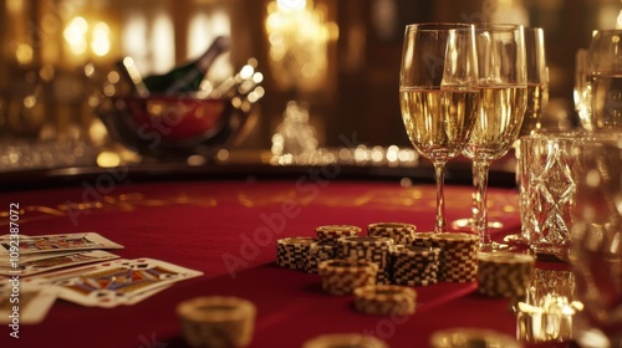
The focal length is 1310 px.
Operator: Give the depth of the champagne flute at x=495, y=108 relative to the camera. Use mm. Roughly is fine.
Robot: Approximately 998 millimetres.
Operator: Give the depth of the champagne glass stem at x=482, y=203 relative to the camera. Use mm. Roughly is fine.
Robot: Approximately 990 millimetres.
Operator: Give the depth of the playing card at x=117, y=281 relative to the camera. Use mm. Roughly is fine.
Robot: Approximately 830 millimetres.
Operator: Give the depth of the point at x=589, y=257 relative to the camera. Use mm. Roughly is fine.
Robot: Approximately 719 millimetres.
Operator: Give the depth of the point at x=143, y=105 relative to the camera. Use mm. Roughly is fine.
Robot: Approximately 1494 millimetres.
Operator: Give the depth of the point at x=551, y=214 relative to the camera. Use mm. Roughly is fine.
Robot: Approximately 976 millimetres.
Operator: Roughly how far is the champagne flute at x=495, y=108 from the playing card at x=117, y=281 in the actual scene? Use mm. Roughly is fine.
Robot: It's about 334 millimetres.
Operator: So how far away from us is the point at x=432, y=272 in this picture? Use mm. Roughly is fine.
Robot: Approximately 845 millimetres.
